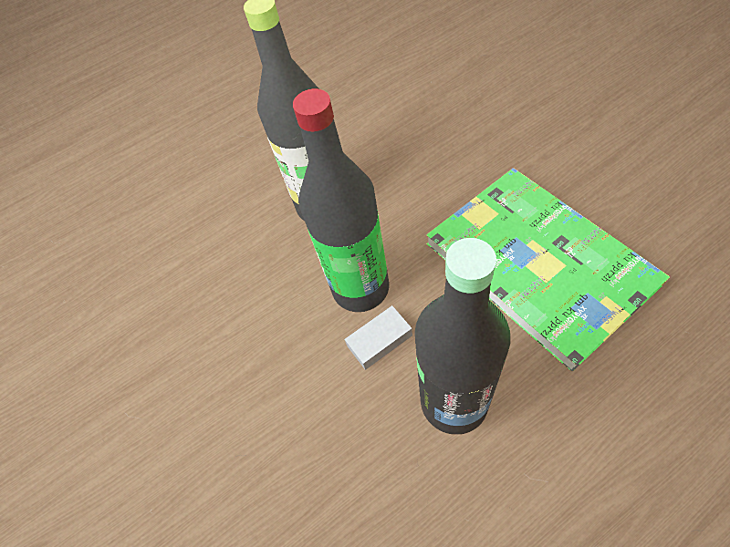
- Estimate depth: the book located at [552, 266]. Answer in centimetres. No need to be exact. Tell me briefly.
- Close to 61 centimetres.
- Quick check: how far is pixel [325, 526] from the bottle located at [462, 342], in centimetres? No need to be exact. Tell me briefly.
- Roughly 28 centimetres in a straight line.
- I'd like to know the distance between pixel [3, 68] and the block located at [379, 337]. Answer in centimetres. No need to be exact. Tell me briefly.
- Somewhere around 99 centimetres.
- Estimate the camera's range to the bottle located at [462, 342]. Answer in centimetres. No need to be exact. Tell me briefly.
- Maybe 36 centimetres.
- Is the camera more than 200 centimetres away from pixel [459, 54]? Reply YES or NO.
- NO
